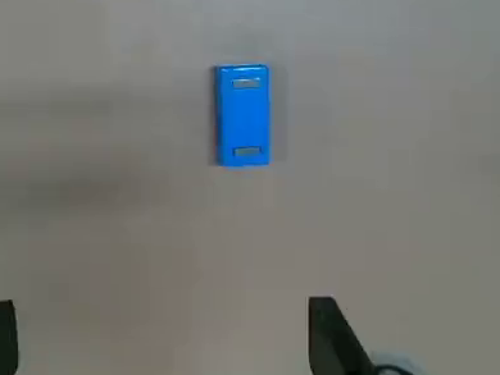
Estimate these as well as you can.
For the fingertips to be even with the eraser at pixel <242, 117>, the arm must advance 372 millimeters.
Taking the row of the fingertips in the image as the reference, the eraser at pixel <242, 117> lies above it.
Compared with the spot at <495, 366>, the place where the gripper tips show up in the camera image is higher.
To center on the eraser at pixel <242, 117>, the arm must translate right.
